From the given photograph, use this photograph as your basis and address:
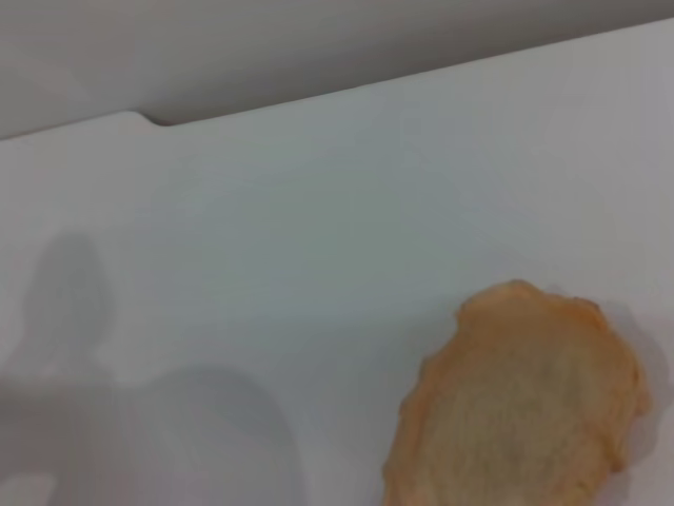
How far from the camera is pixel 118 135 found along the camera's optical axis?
17.75 inches

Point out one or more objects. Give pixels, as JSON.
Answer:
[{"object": "bread", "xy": [528, 410]}]

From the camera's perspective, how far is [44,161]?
1.598 feet

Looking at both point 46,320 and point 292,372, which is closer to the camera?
point 292,372

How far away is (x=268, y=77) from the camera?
38.9cm

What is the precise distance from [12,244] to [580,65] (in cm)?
38.8

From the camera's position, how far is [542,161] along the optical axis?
10.66 inches

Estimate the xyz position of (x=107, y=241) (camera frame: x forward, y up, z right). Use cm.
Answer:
(40.0, 0.8, -14.7)

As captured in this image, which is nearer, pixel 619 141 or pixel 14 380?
pixel 619 141

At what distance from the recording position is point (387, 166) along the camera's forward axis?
0.31 metres

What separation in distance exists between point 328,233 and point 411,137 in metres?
0.06

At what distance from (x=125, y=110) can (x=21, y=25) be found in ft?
0.28

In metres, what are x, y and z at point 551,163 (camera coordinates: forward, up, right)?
(0.268, 0.038, 0.087)

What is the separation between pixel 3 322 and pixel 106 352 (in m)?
0.11

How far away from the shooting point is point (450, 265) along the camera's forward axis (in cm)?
26.9

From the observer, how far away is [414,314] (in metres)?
0.27

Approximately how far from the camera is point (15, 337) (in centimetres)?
40.1
